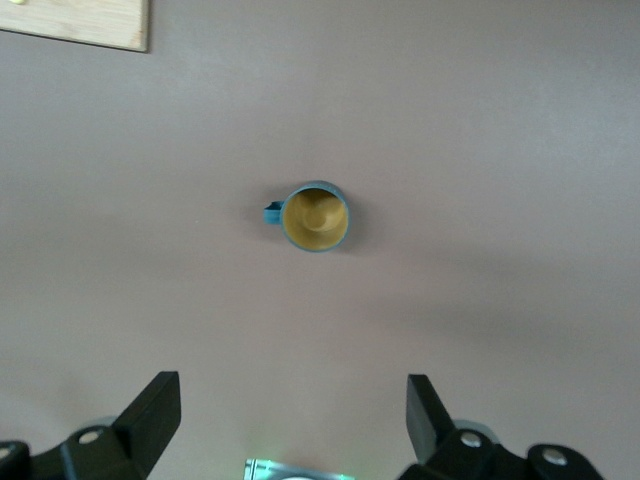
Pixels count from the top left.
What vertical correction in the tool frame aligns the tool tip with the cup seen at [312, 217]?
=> Up 4.8 centimeters.
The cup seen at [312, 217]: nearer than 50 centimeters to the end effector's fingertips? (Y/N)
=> Y.
